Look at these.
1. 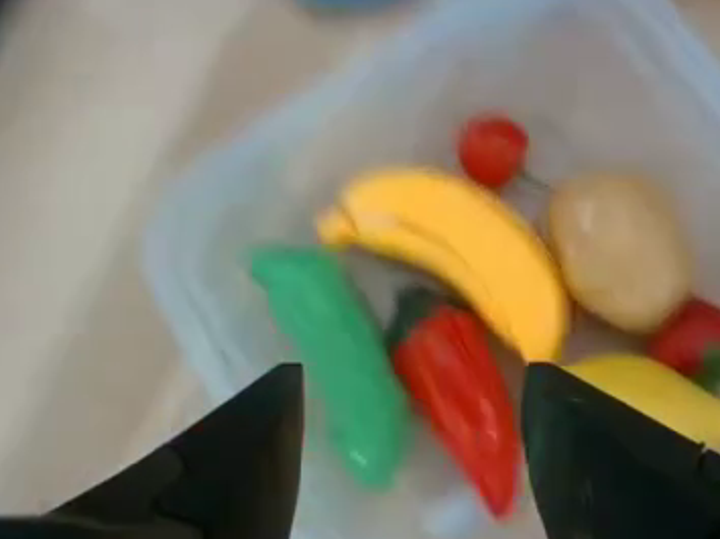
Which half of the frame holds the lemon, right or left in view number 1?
right
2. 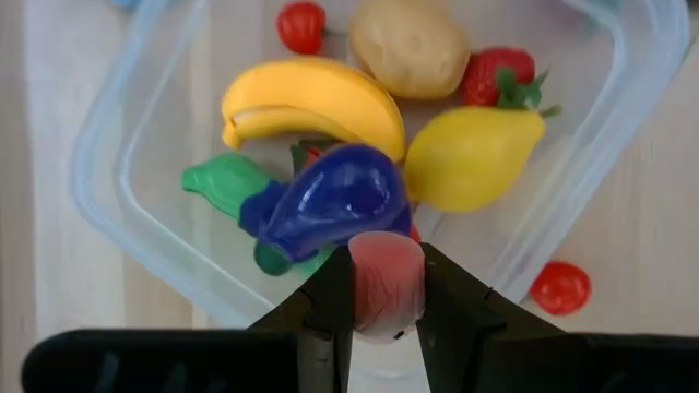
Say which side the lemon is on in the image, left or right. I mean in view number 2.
right
